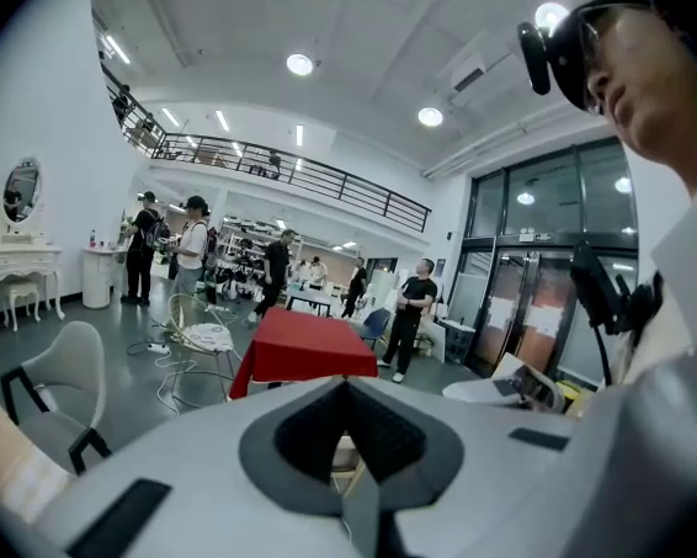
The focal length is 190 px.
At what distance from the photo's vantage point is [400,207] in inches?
194.17

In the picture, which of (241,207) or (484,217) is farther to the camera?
(241,207)

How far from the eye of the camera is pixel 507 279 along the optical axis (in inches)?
113.19

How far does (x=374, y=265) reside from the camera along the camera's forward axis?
22.052 feet

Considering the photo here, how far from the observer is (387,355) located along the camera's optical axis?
8.448ft

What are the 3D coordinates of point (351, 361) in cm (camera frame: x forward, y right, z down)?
(97.9, 1.8, 46.2)

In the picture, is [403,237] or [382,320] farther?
[403,237]

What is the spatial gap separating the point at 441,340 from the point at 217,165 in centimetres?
630.9

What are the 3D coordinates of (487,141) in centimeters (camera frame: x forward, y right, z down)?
(291.1, 295.3, -297.6)

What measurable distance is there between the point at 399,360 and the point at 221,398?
2059mm

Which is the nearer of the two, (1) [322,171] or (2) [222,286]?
(2) [222,286]

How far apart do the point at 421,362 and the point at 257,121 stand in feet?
22.05

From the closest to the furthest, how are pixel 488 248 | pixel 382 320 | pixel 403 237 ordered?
pixel 382 320 → pixel 488 248 → pixel 403 237

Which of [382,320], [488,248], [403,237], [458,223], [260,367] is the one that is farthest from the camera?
[403,237]

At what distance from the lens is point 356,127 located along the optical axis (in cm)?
406.9

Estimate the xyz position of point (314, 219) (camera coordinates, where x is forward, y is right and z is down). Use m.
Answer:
(4.610, -0.865, -1.525)

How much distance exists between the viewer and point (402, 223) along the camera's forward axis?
4790 mm

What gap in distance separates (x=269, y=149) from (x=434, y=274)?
16.684 feet

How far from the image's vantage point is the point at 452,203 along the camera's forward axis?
430.9 centimetres

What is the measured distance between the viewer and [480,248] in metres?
3.58

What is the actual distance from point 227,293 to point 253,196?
2240 millimetres

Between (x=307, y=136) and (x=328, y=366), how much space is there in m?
5.38

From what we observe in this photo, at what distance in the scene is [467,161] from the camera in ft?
12.04
